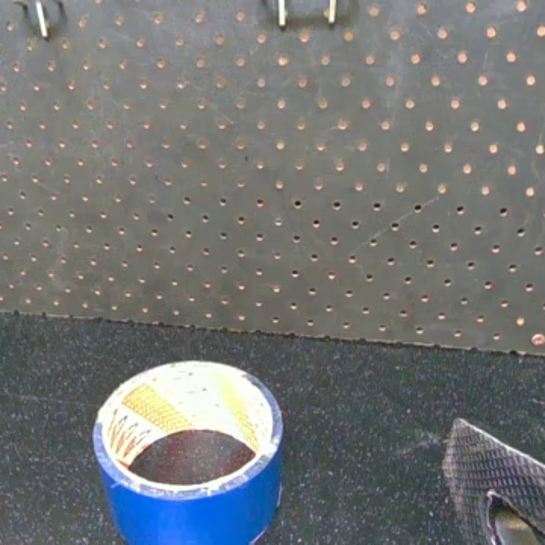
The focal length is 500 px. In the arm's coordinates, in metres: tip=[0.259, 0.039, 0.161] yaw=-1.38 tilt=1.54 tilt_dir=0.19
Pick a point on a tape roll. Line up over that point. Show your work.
Tape roll: pixel (199, 500)
Where the gripper would land: below the image
Gap right in the image ≈ -0.015 m
Gap up in the image ≈ 0.066 m
Image right, in the arm's axes = (cos(yaw), sin(yaw)) = (cos(-1.38), sin(-1.38)) = (0.190, -0.982)
Image up, in the arm's axes = (-sin(yaw), cos(yaw)) = (0.982, 0.190)
Move = gap right × image right + gap up × image up = -0.015 × (0.190, -0.982) + 0.066 × (0.982, 0.190) = (0.062, 0.027) m
Target = tip + move = (0.259, 0.039) + (0.062, 0.027) = (0.321, 0.066) m
Length of the move = √(0.062² + 0.027²) = 0.068 m
Lined up before the move (within 0.02 m)? 0.068 ≥ 0.02, so no
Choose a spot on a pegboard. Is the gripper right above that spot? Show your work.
Pegboard: pixel (404, 174)
Where the gripper would land: below the image
Gap right in the image ≈ 0.114 m
Gap up in the image ≈ 0.238 m
Image right, in the arm's axes = (cos(yaw), sin(yaw)) = (cos(-1.38), sin(-1.38)) = (0.190, -0.982)
Image up, in the arm's axes = (-sin(yaw), cos(yaw)) = (0.982, 0.190)
Move = gap right × image right + gap up × image up = 0.114 × (0.190, -0.982) + 0.238 × (0.982, 0.190) = (0.255, -0.067) m
Target = tip + move = (0.259, 0.039) + (0.255, -0.067) = (0.514, -0.028) m
Length of the move = √(0.255² + (-0.067)²) = 0.264 m
Lined up (within 0.02 m)? 0.264 ≥ 0.02, so no
